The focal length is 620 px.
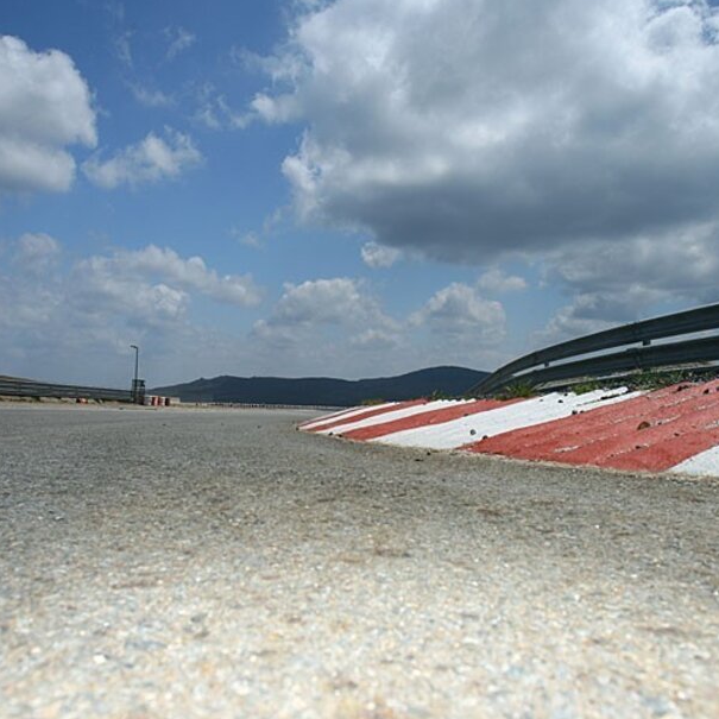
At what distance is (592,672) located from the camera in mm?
1354

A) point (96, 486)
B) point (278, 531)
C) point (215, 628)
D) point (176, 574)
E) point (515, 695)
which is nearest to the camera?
point (515, 695)

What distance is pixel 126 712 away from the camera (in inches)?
46.3

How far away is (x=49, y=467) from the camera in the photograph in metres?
4.39

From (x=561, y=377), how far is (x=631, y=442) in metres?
5.14

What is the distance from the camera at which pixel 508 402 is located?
930cm

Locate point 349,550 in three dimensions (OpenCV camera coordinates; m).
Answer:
(-0.04, 0.71, 2.27)

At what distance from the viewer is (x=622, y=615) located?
1.67 meters

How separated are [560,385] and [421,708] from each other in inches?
374

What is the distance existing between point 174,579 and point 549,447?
14.3 feet

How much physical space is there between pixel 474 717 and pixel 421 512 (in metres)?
1.82

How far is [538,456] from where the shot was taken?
5.45 meters

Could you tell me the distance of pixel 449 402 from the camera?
12174 mm

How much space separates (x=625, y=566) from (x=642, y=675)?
0.84 metres

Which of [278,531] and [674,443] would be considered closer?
[278,531]

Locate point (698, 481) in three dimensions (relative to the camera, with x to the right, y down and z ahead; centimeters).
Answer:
(225, 81, 411)

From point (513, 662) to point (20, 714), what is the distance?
102 cm

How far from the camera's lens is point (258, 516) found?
2.84 meters

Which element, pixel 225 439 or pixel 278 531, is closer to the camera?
pixel 278 531

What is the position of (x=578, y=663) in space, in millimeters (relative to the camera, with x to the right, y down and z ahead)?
(491, 685, 1391)

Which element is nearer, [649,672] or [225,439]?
[649,672]

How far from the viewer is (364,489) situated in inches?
144

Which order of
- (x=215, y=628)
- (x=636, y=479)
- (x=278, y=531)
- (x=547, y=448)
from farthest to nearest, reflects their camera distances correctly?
(x=547, y=448), (x=636, y=479), (x=278, y=531), (x=215, y=628)
